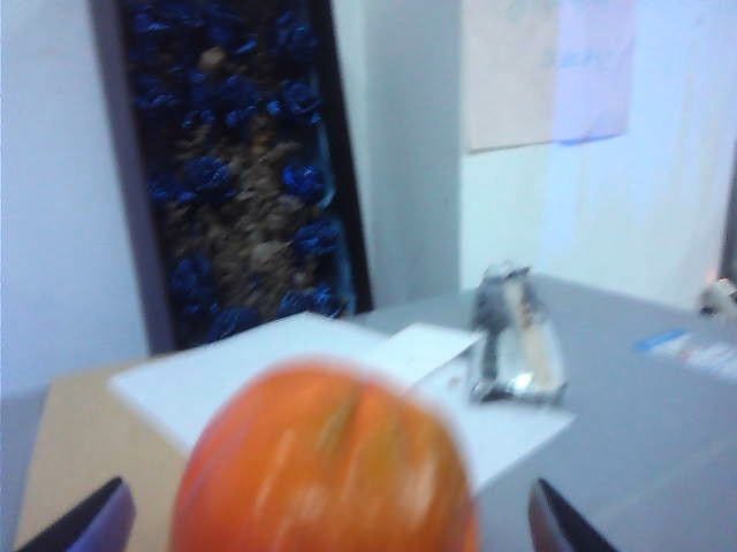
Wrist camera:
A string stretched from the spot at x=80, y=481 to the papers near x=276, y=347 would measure 14.4 cm.
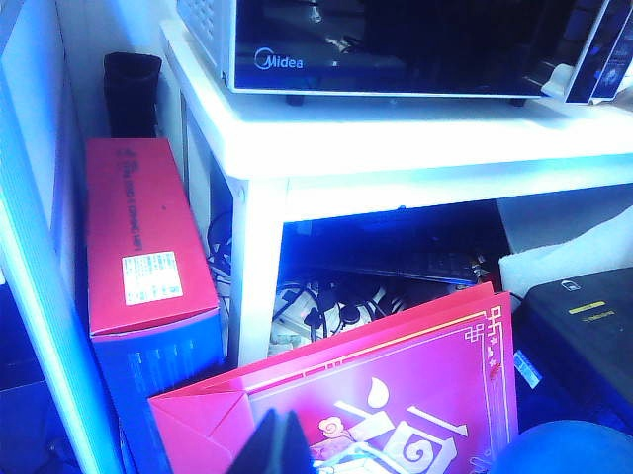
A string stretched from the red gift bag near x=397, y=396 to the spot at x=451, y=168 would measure 25.9 cm.
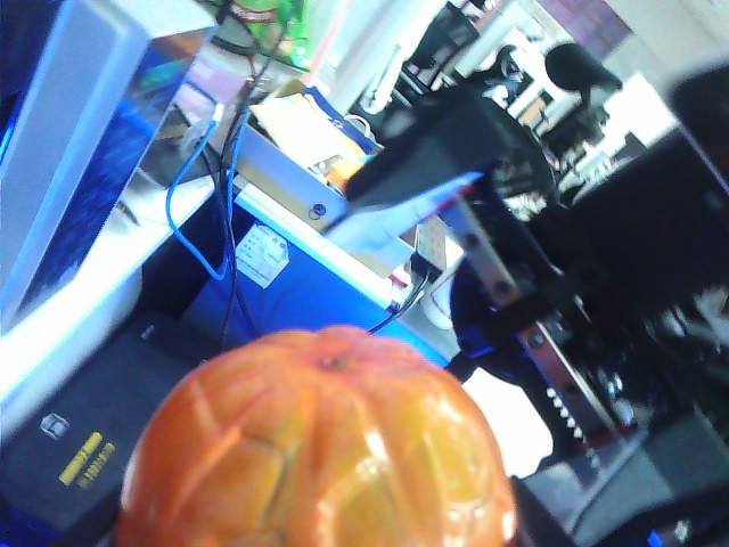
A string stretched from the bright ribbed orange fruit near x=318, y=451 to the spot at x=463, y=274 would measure 13.4 cm.
